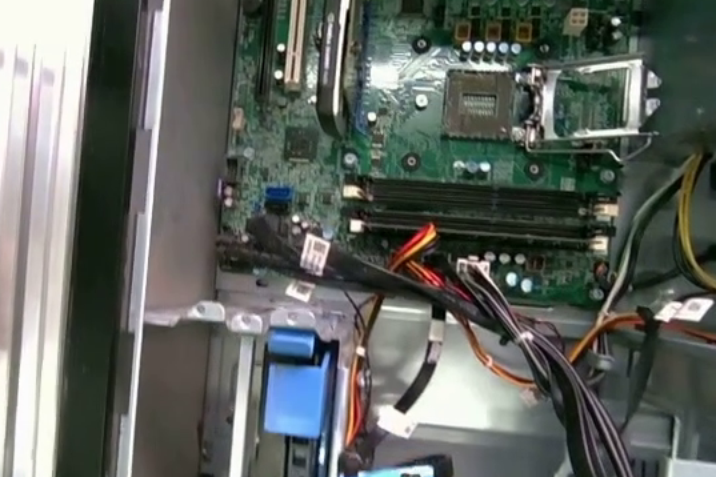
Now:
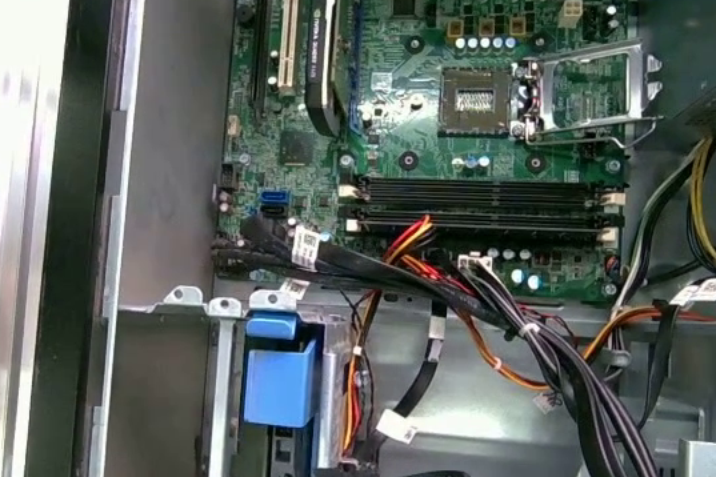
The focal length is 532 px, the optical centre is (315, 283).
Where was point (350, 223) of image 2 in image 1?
[353, 223]
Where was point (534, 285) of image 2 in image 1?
[526, 288]
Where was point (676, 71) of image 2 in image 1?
[674, 86]
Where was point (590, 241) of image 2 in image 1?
[581, 249]
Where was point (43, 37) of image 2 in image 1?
[38, 14]
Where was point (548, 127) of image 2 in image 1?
[548, 135]
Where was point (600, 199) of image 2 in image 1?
[594, 208]
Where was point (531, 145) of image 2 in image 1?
[530, 152]
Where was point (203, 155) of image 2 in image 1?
[208, 150]
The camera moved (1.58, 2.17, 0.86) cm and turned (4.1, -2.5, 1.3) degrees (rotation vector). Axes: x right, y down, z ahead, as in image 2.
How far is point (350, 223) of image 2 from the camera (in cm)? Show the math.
Match in image 1: (353, 223)
Lens distortion: small
With the camera's turn undone = (353, 223) rotated by (-4.1, 2.5, -1.3) degrees = (375, 260)
Disparity in y = 260 - 223 = 37 px
Pixels from centre = 260 - 283 = -23 px
Depth = (focal length * move down - pixels from centre * move ahead) / disparity = (532 * 2.17 - (-23) * 0.86) / 37 = (1154.44 - (-19.78)) / 37 = 1174.22 / 37 = 31.7 cm
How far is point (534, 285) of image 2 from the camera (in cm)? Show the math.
Match in image 1: (526, 288)
Lens distortion: small
With the camera's turn undone = (526, 288) rotated by (-4.1, 2.5, -1.3) degrees = (555, 321)
Disparity in y = 321 - 285 = 36 px
Pixels from centre = 321 - 283 = 38 px
Depth = (focal length * move down - pixels from centre * move ahead) / disparity = (532 * 2.17 - 38 * 0.86) / 36 = (1154.44 - 32.68) / 36 = 1121.76 / 36 = 31.2 cm
